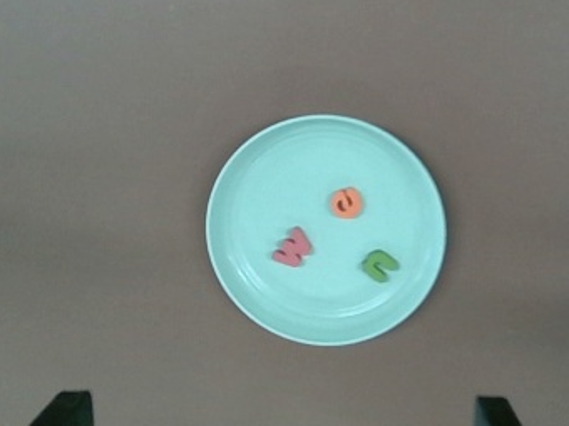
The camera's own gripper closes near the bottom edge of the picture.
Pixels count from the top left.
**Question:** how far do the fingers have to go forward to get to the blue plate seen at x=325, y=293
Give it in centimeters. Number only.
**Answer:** 39.2

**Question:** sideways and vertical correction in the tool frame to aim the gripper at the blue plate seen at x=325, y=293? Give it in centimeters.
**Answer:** right 0.9, then down 8.9

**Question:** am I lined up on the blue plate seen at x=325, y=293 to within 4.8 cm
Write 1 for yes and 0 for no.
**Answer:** 0

